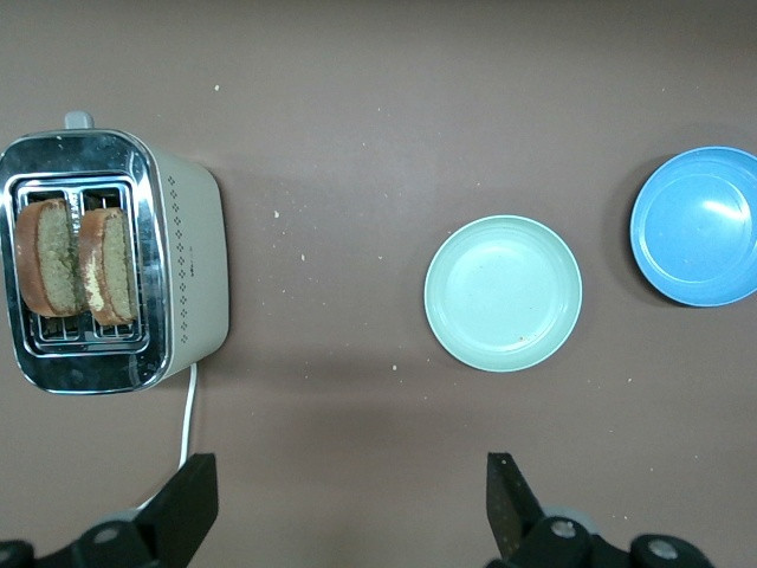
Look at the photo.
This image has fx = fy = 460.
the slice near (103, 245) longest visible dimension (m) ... 0.101
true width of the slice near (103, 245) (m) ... 0.046
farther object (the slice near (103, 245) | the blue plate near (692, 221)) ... blue plate
